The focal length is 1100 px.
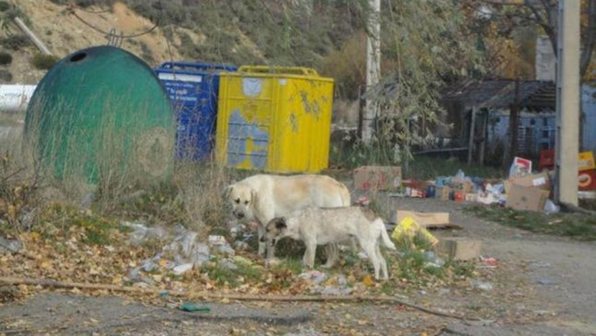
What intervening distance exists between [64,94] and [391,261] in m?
6.17

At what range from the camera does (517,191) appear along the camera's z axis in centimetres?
1838

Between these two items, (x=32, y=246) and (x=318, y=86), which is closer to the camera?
(x=32, y=246)

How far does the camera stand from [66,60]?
16.3 metres

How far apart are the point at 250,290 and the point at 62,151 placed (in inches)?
185

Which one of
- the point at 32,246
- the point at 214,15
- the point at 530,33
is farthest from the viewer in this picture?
the point at 530,33

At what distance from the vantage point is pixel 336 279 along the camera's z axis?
10.7 meters

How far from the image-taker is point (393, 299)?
10062mm

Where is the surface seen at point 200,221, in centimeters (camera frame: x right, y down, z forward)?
(-108, 60, 1223)

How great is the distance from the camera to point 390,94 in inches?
321

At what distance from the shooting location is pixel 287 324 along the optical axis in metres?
9.00

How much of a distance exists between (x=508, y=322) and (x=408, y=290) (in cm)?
136

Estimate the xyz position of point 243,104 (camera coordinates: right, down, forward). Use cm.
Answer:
(-111, -129, 2242)

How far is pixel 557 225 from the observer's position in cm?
1631

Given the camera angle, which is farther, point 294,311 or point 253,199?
point 253,199

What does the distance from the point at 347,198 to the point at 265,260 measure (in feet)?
4.77

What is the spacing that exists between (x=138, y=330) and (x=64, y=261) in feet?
7.83

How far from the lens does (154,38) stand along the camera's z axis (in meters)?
29.5

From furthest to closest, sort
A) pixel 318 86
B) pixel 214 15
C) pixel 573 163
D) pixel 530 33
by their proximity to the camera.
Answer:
1. pixel 530 33
2. pixel 573 163
3. pixel 318 86
4. pixel 214 15

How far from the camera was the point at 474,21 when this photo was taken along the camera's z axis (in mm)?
25797

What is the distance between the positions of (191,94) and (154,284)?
12.9 meters

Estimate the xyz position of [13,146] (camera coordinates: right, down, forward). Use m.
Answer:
(-3.32, -0.25, 12.81)
